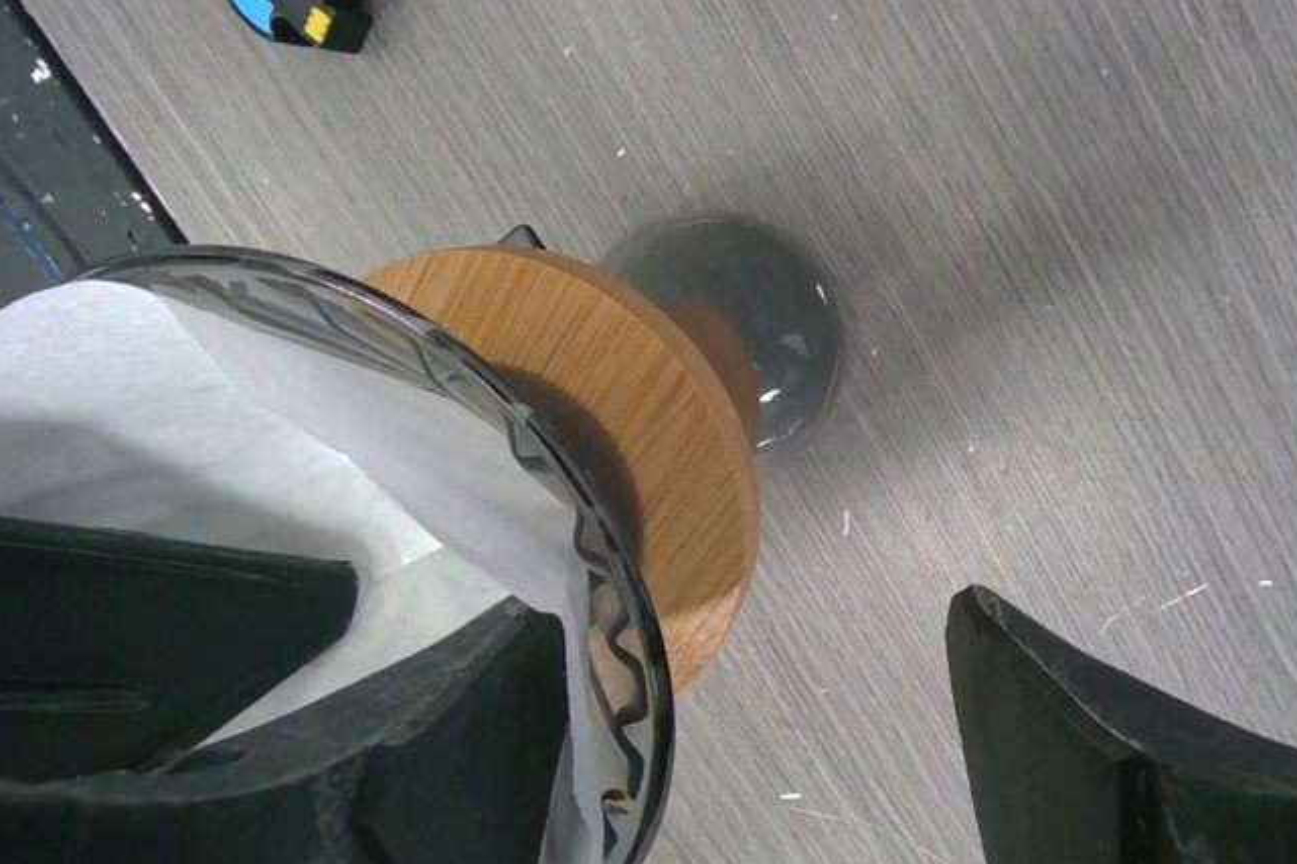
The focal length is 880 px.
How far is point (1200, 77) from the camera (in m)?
0.237
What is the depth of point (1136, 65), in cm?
24.0
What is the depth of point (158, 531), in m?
0.120
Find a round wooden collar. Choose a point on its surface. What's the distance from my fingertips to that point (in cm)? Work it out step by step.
Where the fingertips would meet: pixel (760, 601), depth ≈ 14.9 cm
Round wooden collar: pixel (595, 357), depth ≈ 14.9 cm
Ahead = object depth − fingertip depth = 14.9 − 14.9 = 0.0 cm
Right of the fingertips ≈ -2.8 cm
Down from the fingertips ≈ -4.1 cm
Total distance = √(ahead² + right² + down²) = √(0.0² + (-2.8)² + (-4.1)²) = 5.0 cm
